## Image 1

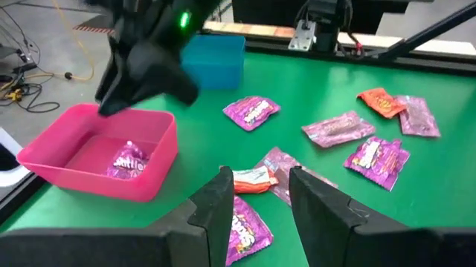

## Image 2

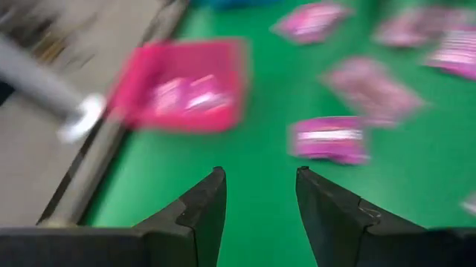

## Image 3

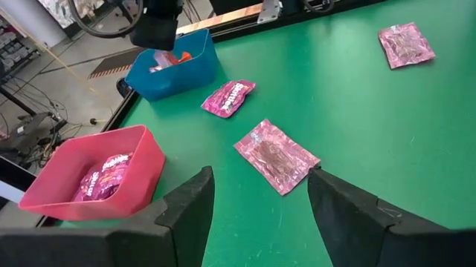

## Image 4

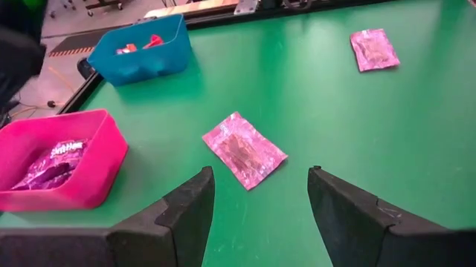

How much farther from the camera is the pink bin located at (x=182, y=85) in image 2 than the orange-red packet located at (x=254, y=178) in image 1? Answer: 7.7 centimetres
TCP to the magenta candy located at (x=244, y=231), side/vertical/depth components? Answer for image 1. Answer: left: 0.6 centimetres / down: 15.0 centimetres / forward: 13.4 centimetres
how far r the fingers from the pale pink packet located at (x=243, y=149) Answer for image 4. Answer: ~20.4 centimetres
